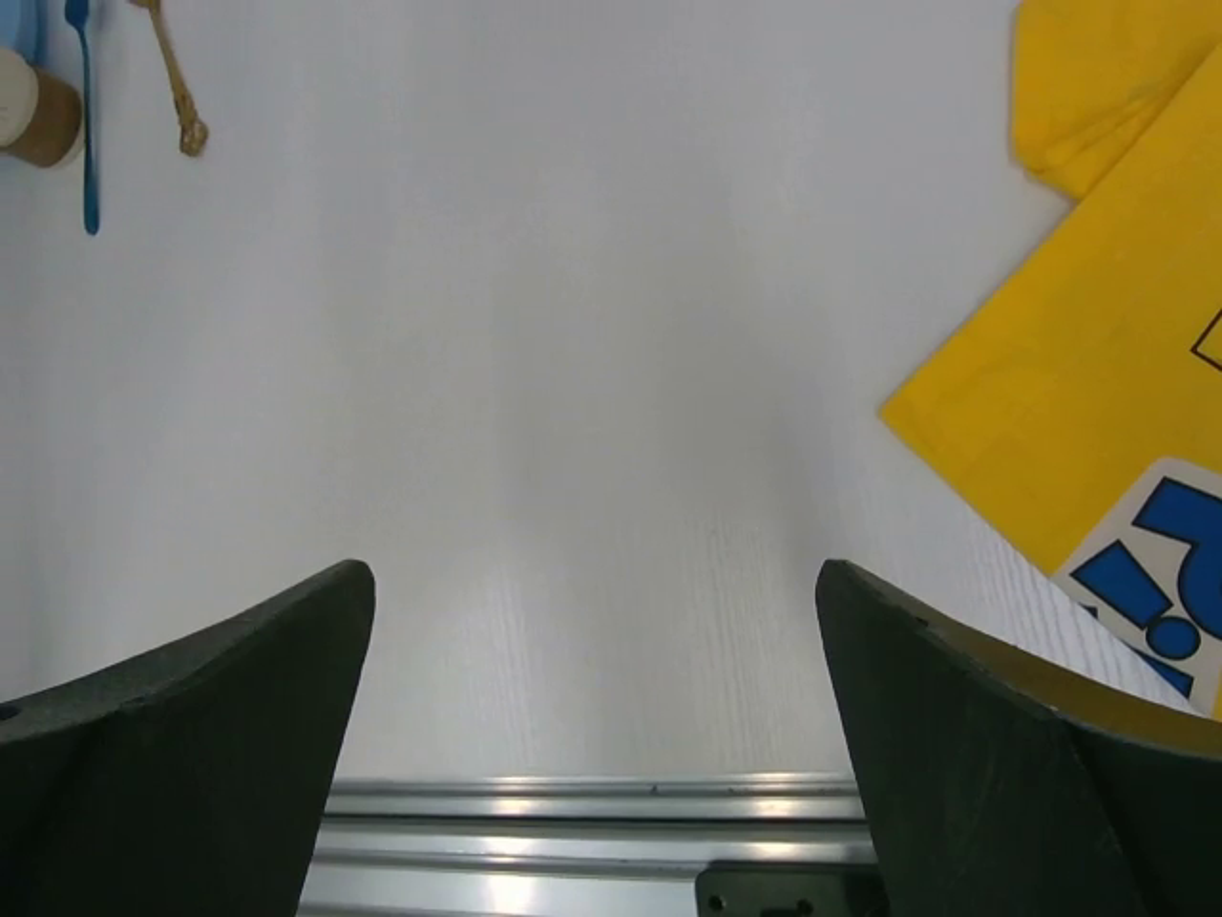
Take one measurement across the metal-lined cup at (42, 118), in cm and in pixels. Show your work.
Physical span ≈ 6.7 cm
Opposite edges: (42, 71), (42, 167)
Span in the image = 167 − 71 = 96 px
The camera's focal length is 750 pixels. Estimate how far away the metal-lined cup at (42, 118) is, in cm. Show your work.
Distance = focal length × physical span ÷ span in the image = 750 × 6.7 ÷ 96 = 52.3 cm
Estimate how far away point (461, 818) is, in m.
0.400
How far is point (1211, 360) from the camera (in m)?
0.295
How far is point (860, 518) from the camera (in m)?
0.339
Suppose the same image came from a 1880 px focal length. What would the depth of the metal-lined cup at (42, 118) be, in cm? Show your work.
Distance = focal length × physical span ÷ span in the image = 1880 × 6.7 ÷ 96 = 131.2 cm
